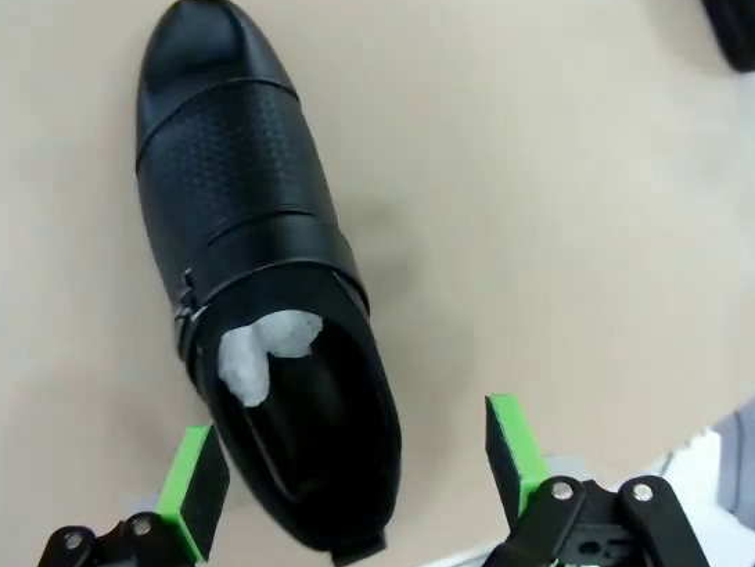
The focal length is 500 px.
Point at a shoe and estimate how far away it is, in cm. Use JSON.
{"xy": [250, 246], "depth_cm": 18.1}
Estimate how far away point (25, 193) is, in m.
0.233
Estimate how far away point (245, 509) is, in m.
0.265
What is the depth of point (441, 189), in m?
0.272
